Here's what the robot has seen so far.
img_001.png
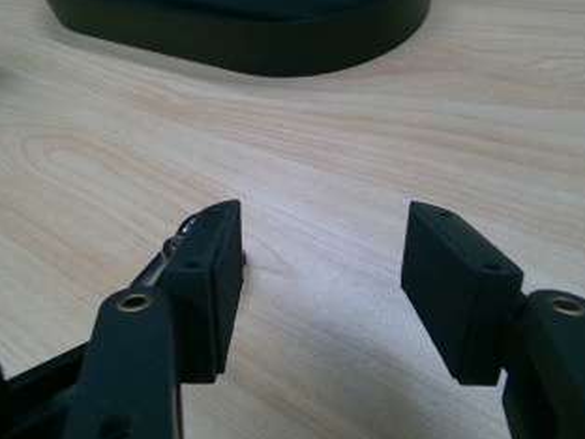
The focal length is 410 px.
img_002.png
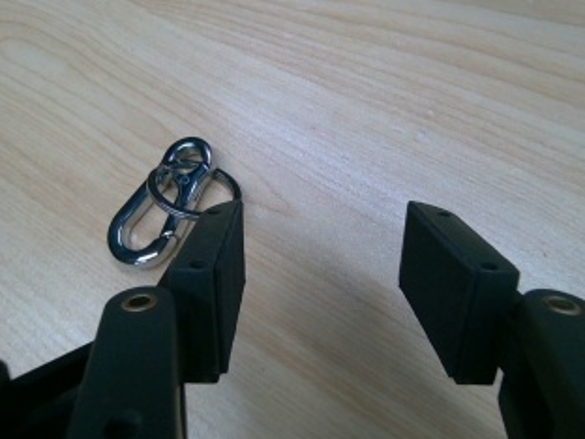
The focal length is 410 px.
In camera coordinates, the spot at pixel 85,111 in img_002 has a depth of 6.2 inches.
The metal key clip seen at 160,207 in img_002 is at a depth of 5.3 inches.
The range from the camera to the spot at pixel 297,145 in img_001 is 7.3 inches.
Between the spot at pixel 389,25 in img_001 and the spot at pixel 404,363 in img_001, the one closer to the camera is the spot at pixel 404,363 in img_001.
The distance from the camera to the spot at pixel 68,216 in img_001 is 7.0 inches.
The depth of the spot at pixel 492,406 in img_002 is 4.4 inches.
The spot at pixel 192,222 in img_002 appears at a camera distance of 5.4 inches.
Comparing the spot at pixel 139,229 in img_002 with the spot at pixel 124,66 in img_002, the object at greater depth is the spot at pixel 124,66 in img_002.
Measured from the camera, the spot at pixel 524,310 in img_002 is 2.7 inches away.
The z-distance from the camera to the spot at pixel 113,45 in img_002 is 6.6 inches.
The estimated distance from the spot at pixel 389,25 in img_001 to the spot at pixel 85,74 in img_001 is 7.2 inches.
